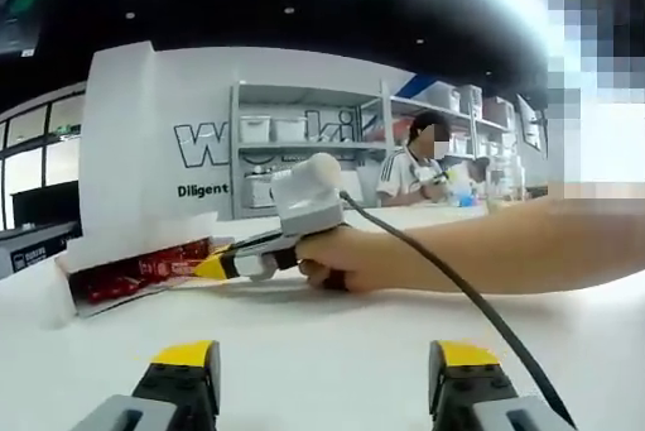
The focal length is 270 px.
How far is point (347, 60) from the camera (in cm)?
290.8
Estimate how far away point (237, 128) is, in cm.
194.9
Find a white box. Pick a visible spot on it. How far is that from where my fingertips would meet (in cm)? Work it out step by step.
Where the fingertips would meet: at (332, 327), depth: about 12.4 cm
White box: at (288, 129), depth: about 217.6 cm
Ahead = object depth - fingertip depth = 217.6 - 12.4 = 205.2 cm
Right of the fingertips: about -42.3 cm
Down from the fingertips: about -85.7 cm
Straight-line distance = sqrt(ahead^2 + right^2 + down^2) = sqrt(205.2^2 + (-42.3)^2 + (-85.7)^2) = 226.4 cm
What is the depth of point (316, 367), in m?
0.166
